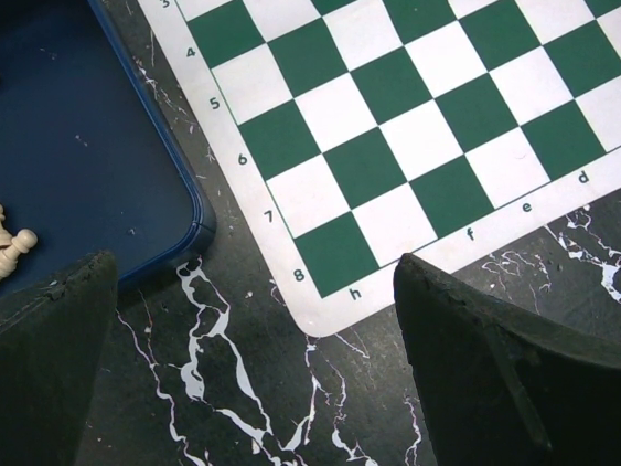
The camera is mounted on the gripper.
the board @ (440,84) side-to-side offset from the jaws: right by 4 inches
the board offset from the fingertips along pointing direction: 6 inches
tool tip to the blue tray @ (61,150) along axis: 5 inches
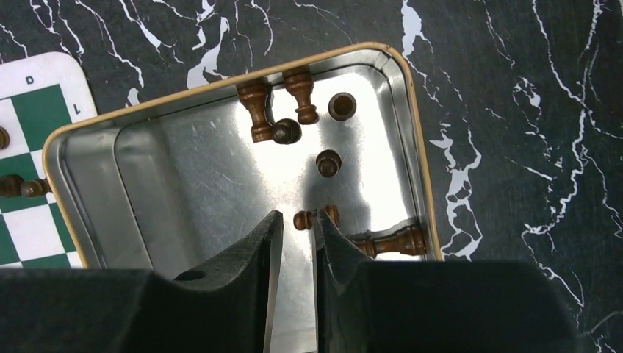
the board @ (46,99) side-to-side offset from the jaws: left by 6 inches
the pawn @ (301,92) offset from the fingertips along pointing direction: 3 inches
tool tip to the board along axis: 4 inches
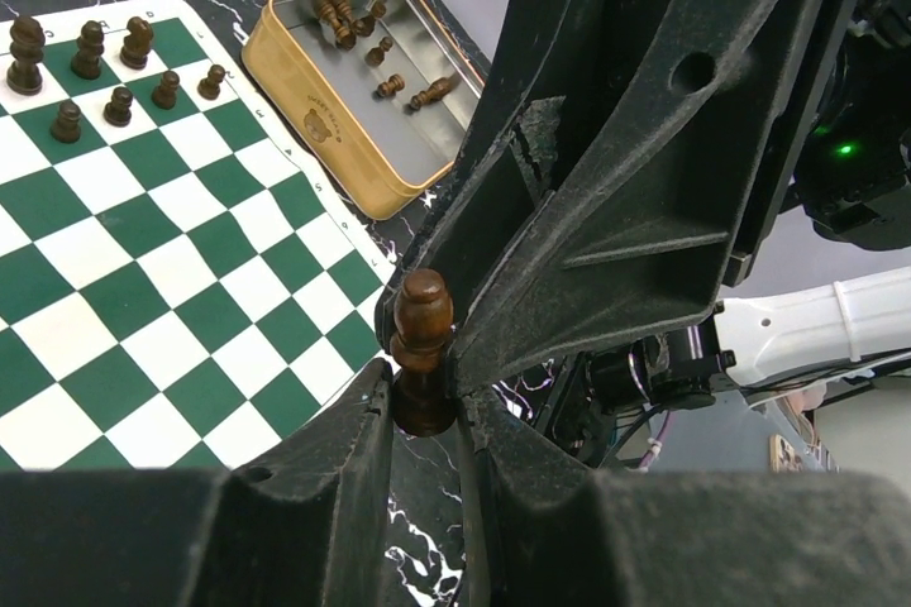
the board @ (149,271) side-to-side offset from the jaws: left by 7 inches
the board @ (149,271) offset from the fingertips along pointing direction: 6 inches
